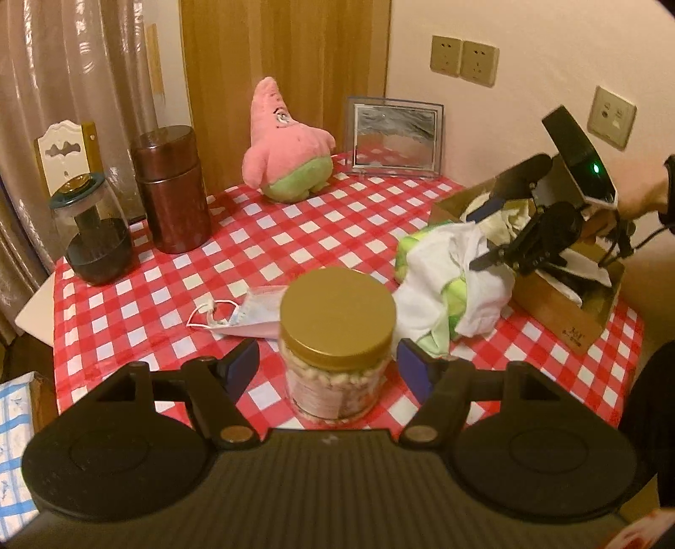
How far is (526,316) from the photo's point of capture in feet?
1.309

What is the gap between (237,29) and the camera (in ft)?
1.483

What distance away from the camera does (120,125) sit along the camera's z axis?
1.038 m

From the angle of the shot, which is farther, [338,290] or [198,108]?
[198,108]

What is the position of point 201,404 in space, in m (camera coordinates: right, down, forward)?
(-0.032, 0.034, 0.068)

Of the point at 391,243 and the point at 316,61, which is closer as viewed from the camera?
the point at 391,243

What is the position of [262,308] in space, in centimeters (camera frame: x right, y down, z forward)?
(-8.7, 5.2, 39.8)

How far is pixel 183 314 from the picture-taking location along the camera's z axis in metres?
0.402

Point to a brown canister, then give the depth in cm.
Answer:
[171,190], 43.0 cm

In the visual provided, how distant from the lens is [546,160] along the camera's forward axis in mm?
278

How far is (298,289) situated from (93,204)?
0.360m

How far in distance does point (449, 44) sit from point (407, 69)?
15.1 cm

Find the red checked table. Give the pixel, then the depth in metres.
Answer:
(321, 237), 0.530 metres

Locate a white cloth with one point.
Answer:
(426, 292)

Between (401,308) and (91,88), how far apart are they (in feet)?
4.653

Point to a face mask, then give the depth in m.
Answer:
[249,313], 0.407 m

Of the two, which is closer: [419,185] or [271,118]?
[271,118]

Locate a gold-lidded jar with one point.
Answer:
(338, 321)

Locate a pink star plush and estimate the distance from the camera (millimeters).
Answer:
[287, 144], 532 millimeters

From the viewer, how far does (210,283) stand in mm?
449

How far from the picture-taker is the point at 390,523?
35mm

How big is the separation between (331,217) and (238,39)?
40.0cm

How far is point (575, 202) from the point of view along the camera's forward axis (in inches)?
9.07
